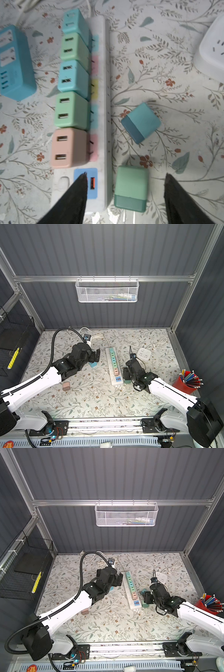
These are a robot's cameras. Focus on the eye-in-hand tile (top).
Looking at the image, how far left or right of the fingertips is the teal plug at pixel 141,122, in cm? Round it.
Roughly 2 centimeters to the right.
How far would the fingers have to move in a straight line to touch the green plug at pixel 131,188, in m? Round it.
Roughly 0.08 meters.
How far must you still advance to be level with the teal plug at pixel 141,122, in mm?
About 88 millimeters.
